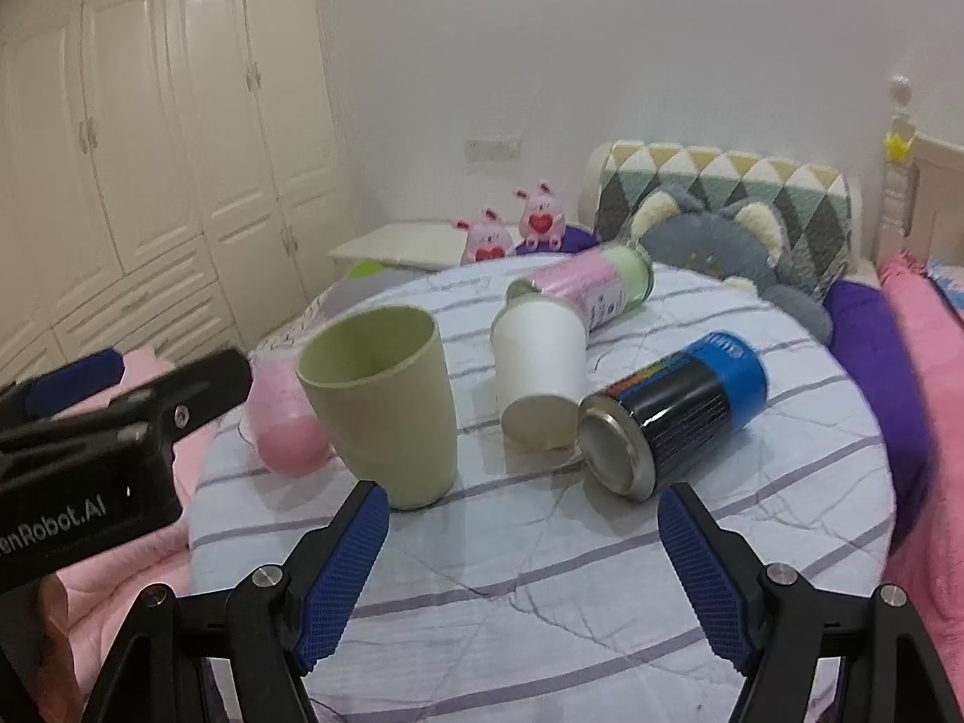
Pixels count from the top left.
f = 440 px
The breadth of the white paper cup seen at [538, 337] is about 5.5 centimetres.
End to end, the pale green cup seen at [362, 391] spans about 11.3 centimetres.
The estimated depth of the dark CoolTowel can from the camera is 20.0 centimetres.
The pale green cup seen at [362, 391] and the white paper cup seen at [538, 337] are 12.5 centimetres apart.
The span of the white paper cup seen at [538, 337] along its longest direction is 10.4 centimetres.
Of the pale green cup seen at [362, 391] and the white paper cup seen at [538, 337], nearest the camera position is the pale green cup.
